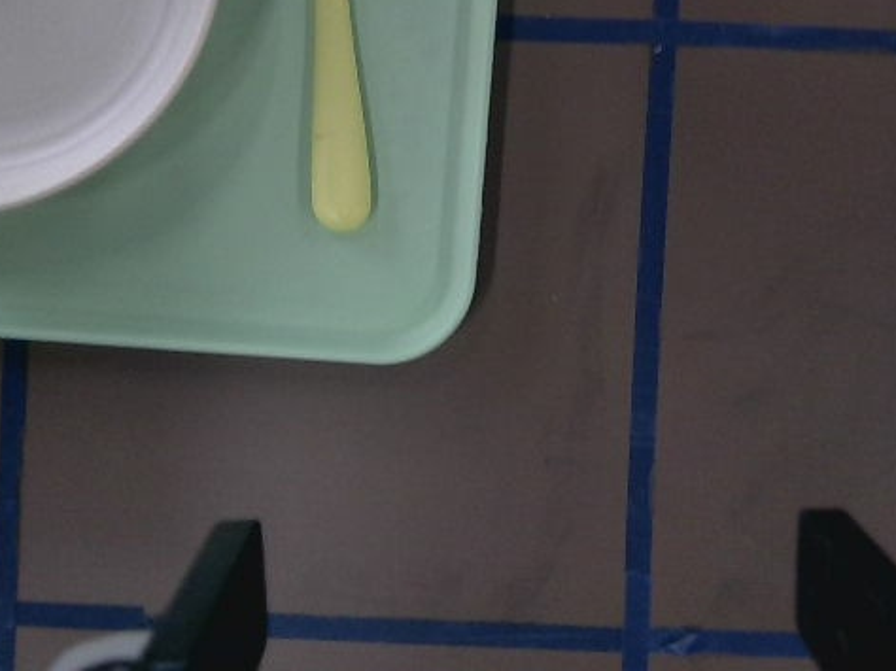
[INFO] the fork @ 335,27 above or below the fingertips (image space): above
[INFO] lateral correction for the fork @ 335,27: left
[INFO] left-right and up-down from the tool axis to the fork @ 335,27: left 6.0 cm; up 11.2 cm
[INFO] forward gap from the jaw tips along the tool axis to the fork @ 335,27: 18.2 cm
